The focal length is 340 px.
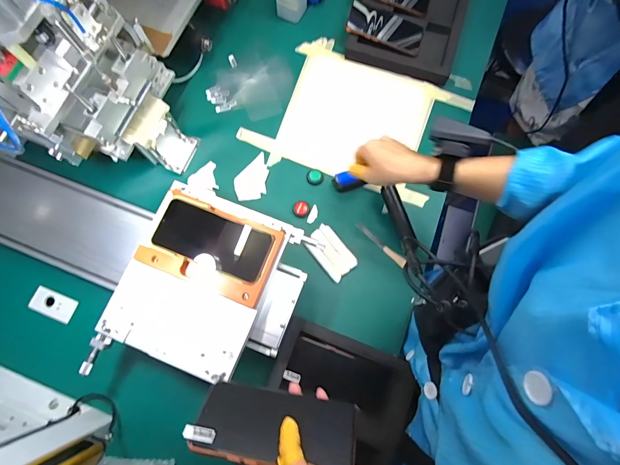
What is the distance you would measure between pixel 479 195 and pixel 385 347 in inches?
11.37

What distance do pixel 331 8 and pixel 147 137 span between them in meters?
0.48

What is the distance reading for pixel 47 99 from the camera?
0.42m

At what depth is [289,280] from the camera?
1.682 feet

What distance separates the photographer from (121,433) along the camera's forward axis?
0.52 m

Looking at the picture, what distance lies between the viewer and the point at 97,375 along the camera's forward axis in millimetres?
536

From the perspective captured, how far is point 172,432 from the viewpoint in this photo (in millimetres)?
548

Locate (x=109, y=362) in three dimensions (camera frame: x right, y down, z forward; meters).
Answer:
(-0.327, 0.211, 0.548)

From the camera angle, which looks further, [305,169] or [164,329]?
[305,169]

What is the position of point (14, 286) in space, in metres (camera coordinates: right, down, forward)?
(-0.501, 0.091, 0.571)

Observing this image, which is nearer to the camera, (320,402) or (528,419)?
(528,419)

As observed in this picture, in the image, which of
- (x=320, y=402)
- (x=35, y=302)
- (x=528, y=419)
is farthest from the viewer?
(x=35, y=302)

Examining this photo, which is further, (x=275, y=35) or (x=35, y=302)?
(x=275, y=35)

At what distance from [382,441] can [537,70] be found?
2.755ft

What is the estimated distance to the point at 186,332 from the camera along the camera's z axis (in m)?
0.46

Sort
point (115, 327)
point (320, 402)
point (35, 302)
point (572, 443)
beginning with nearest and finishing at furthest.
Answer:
point (572, 443), point (320, 402), point (115, 327), point (35, 302)

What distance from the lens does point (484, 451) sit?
23.7 cm

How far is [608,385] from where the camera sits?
172 millimetres

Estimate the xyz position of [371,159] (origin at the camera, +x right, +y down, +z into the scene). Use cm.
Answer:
(8.6, -10.3, 47.7)

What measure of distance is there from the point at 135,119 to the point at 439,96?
0.57 meters

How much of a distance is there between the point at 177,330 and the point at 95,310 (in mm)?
210

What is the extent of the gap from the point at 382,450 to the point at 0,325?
25.08 inches

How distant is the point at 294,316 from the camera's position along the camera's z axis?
0.56 m
